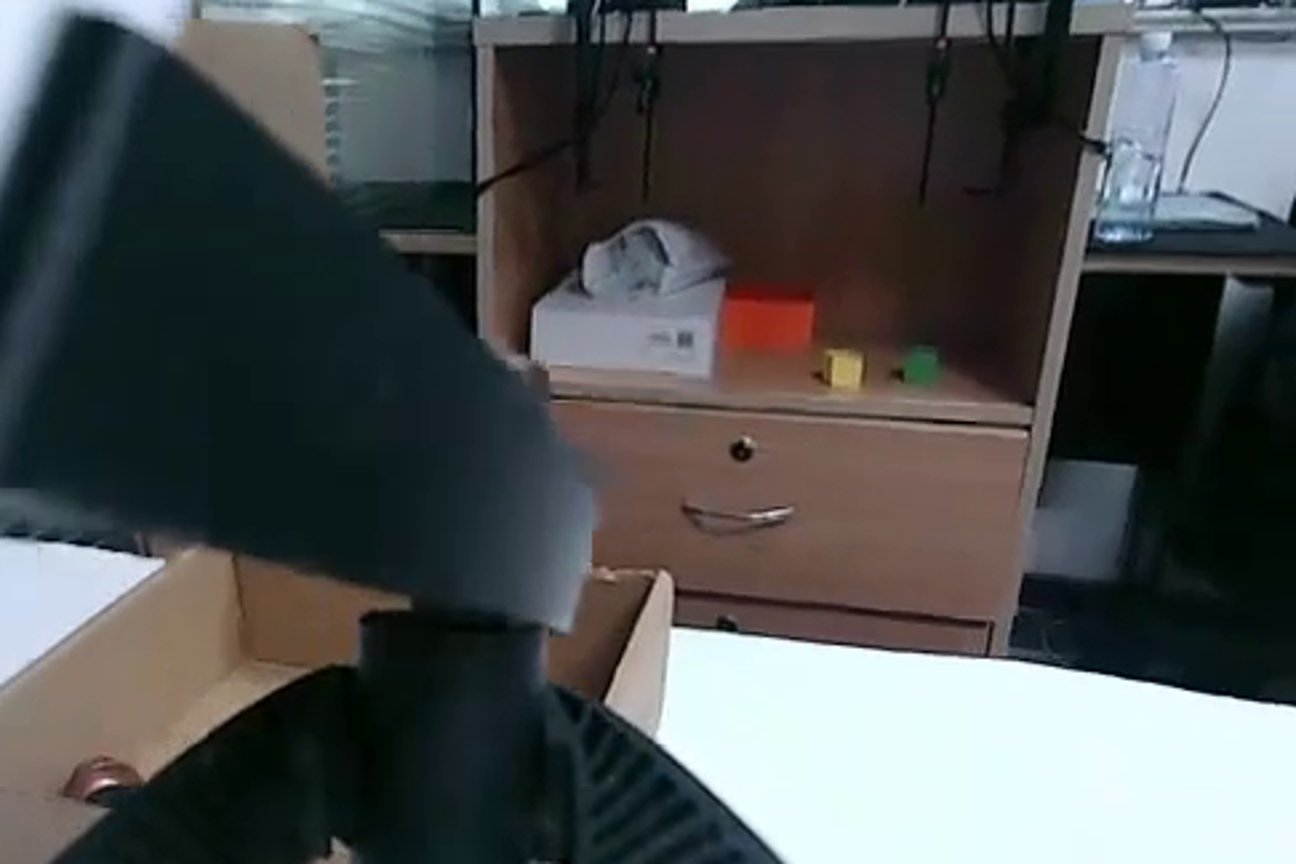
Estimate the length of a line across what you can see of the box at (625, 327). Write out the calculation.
Real size ≈ 18.3 cm
Edges: (531, 326), (715, 329)
Apparent size = √((715 - 531)² + (329 - 326)²) = 184 px
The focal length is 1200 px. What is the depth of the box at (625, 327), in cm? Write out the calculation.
Depth = focal length · real size / apparent size = 1200 · 18.3 / 184 = 119.3 cm
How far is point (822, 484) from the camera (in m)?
1.126
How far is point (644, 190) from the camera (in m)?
1.337
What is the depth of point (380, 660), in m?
0.124
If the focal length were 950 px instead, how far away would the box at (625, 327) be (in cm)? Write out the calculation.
Depth = focal length · real size / apparent size = 950 · 18.3 / 184 = 94.5 cm
